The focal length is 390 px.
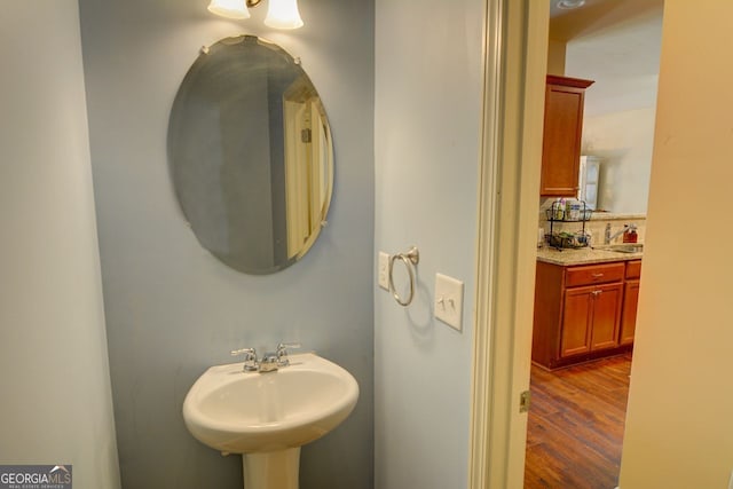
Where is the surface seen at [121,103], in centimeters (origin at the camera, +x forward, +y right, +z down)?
(118, -75, -43)

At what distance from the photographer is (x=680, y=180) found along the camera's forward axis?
139cm

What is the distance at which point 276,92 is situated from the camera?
1348mm

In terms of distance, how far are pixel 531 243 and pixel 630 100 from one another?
184 inches

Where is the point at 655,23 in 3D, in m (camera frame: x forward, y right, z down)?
(2.39, 1.79, -1.37)

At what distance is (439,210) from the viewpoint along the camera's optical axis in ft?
3.43

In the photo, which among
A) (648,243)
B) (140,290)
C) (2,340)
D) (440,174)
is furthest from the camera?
(648,243)

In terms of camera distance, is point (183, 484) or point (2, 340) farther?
point (183, 484)

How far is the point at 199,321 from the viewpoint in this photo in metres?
1.34

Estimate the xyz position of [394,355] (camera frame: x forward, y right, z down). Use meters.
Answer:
(1.38, 0.10, 0.40)

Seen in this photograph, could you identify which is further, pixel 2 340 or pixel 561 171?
pixel 561 171

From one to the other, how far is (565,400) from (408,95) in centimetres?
236

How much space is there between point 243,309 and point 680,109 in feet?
5.63

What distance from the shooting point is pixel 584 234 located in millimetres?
3414

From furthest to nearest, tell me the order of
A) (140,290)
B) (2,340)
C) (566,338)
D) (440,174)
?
(566,338) > (140,290) > (440,174) > (2,340)

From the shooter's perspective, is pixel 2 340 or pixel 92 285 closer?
pixel 2 340

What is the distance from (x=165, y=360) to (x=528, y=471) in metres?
1.77

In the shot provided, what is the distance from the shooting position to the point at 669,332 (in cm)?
144

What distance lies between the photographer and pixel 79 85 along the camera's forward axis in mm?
1109

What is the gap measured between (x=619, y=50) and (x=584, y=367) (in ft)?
7.94

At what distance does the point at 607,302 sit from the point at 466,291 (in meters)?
2.65

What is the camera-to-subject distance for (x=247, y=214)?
1.36 metres

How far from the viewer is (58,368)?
2.87 ft
